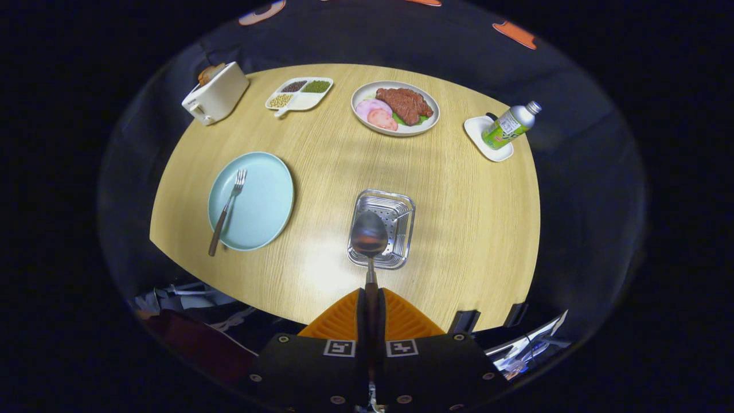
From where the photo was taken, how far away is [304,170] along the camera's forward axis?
0.331 m

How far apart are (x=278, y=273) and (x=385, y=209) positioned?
235 millimetres

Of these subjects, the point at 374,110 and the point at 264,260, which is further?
the point at 374,110

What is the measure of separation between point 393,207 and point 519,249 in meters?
0.322

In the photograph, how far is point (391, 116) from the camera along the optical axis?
0.352m

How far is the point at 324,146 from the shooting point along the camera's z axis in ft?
1.122

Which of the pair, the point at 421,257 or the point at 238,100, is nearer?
the point at 421,257

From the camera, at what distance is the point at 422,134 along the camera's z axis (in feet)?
1.178

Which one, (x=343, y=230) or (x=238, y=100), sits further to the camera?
(x=238, y=100)

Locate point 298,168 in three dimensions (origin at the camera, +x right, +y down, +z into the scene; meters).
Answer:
(-0.140, -0.099, 0.331)

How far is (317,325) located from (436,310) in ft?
0.980

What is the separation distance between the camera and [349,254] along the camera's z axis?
0.310m

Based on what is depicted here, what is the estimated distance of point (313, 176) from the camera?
33.0cm

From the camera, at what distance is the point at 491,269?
0.317 metres

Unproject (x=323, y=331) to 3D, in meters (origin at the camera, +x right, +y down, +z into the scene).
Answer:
(-0.026, 0.071, 0.078)

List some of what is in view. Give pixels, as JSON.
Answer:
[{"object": "spoon", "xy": [369, 235]}, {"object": "wire cutlery holder", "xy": [395, 206]}]

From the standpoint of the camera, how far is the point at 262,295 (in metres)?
0.284

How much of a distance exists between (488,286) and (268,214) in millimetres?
466
